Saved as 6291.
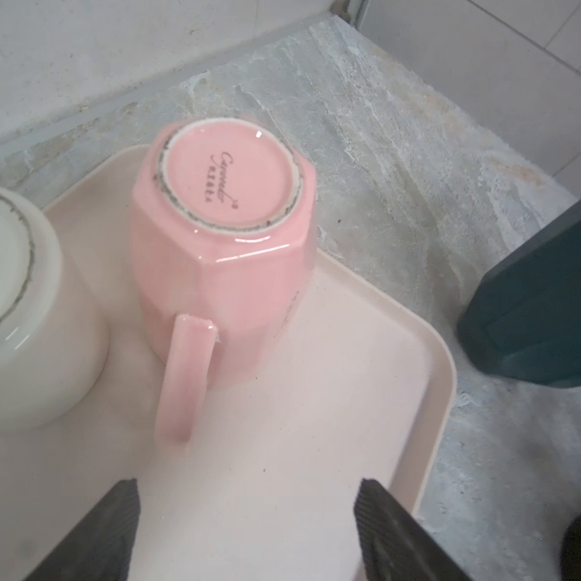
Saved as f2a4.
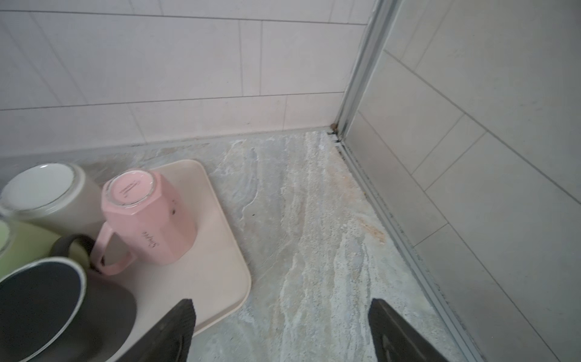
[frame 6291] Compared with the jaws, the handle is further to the left in the image.
